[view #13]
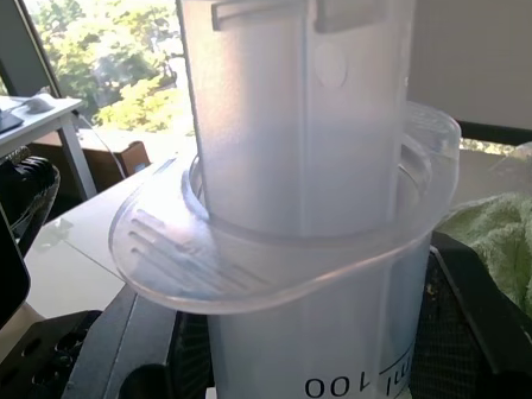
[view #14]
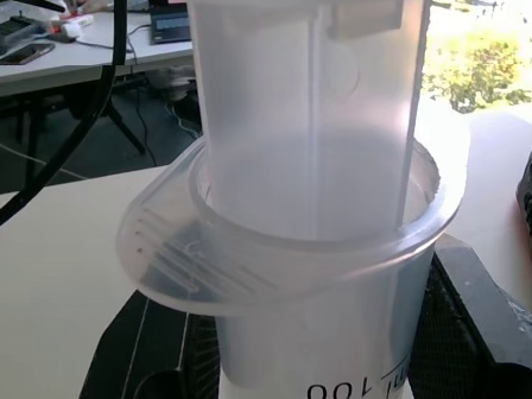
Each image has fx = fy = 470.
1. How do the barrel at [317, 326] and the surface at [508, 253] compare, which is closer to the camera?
barrel at [317, 326]
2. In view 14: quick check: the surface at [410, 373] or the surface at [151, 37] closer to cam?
surface at [410, 373]
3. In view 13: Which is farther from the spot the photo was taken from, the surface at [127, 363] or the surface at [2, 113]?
surface at [2, 113]
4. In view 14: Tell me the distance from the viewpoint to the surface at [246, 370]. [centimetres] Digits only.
7.4
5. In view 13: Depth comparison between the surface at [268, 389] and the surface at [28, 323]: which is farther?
surface at [28, 323]
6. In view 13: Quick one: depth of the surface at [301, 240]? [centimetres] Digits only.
6.2
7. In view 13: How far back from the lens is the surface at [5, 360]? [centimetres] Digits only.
12.2
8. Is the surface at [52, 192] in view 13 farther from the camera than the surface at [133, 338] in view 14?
yes
